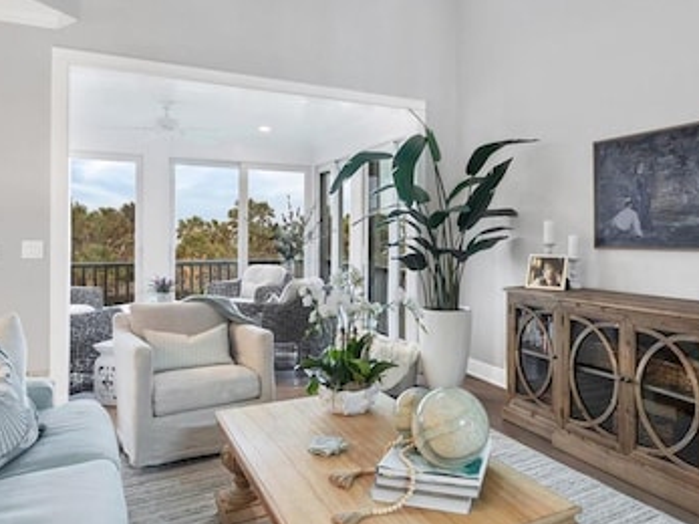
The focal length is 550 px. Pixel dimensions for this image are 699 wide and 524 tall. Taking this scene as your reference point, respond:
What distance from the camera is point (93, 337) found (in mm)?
4782

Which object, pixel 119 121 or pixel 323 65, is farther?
pixel 119 121

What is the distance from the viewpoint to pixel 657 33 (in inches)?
118

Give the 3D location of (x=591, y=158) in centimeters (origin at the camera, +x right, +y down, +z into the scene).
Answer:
(160, -69, 347)

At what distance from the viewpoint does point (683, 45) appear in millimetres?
2846

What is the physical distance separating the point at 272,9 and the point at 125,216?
4.17m

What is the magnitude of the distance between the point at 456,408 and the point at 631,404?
4.92ft

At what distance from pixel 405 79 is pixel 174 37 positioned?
1.85 m

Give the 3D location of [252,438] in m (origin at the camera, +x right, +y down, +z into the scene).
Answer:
(-0.36, 0.67, 2.23)

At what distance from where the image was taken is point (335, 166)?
7502 mm

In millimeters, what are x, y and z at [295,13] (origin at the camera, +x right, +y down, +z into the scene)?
(-392, -1893, 4161)

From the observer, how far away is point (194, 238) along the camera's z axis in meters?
7.68

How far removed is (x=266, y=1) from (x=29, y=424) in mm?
3195

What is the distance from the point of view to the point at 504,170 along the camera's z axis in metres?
3.85

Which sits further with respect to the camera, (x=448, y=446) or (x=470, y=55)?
(x=470, y=55)

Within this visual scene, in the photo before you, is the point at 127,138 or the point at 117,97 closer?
the point at 117,97

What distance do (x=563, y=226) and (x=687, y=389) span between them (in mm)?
1522

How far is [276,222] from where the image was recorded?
26.8 feet

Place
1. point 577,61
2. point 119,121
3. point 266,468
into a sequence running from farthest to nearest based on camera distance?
point 119,121 → point 577,61 → point 266,468

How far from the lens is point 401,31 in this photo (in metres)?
4.58

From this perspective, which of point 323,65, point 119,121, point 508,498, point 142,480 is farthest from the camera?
point 119,121

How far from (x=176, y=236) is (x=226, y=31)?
13.2ft

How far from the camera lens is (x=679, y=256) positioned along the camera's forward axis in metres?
2.92
